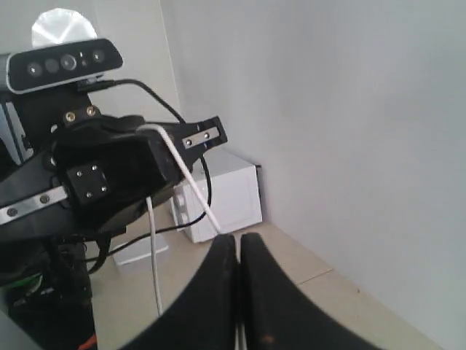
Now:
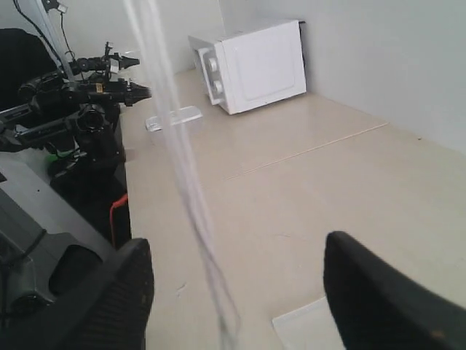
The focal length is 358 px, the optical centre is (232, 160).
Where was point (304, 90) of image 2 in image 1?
[260, 220]
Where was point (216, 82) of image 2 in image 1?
[182, 214]
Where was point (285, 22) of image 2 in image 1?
[244, 166]
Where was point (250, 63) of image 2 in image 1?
[213, 199]
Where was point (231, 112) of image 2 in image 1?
[194, 241]
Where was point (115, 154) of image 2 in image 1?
[82, 290]
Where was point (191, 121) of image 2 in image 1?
[158, 253]
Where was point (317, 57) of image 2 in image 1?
[271, 195]
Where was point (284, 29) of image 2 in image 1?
[243, 172]
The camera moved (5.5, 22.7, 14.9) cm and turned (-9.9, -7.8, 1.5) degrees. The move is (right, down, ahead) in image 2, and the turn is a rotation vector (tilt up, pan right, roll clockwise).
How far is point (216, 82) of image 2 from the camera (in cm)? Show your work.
Match in image 1: (182, 214)
Lens distortion: small
With the camera's turn undone = (182, 214) rotated by (9.9, 7.8, -1.5) degrees = (232, 152)
Parallax in y = 152 − 82 = 70 px
Pixels from centre = 152 − 160 = -8 px
Depth = (focal length × move down − pixels from centre × move ahead) ÷ parallax = (358 × 22.7 − (-8) × 14.9) ÷ 70 = (8126.6 − (-119.2)) ÷ 70 = 8245.8 ÷ 70 = 117.8 cm
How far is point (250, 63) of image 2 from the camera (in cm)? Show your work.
Match in image 1: (213, 199)
Lens distortion: small
With the camera's turn undone = (213, 199) rotated by (9.9, 7.8, -1.5) degrees = (262, 137)
Parallax in y = 137 − 63 = 74 px
Pixels from centre = 137 − 160 = -23 px
Depth = (focal length × move down − pixels from centre × move ahead) ÷ parallax = (358 × 22.7 − (-23) × 14.9) ÷ 74 = (8126.6 − (-342.7)) ÷ 74 = 8469.3 ÷ 74 = 114.4 cm
